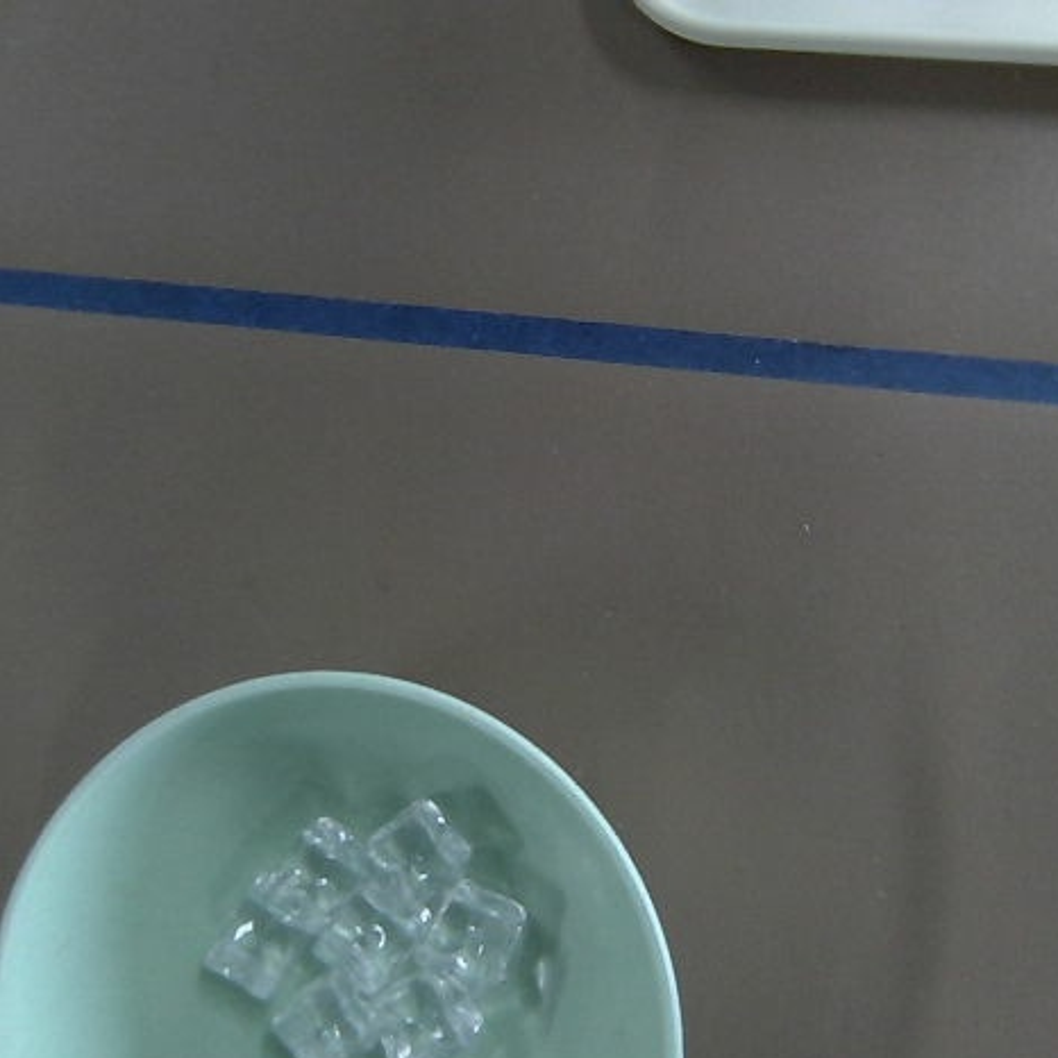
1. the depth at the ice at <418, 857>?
24.2 centimeters
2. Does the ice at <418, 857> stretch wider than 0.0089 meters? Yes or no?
Yes
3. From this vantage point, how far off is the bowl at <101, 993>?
22.2 centimeters
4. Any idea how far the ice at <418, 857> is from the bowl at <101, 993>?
7.2 centimeters
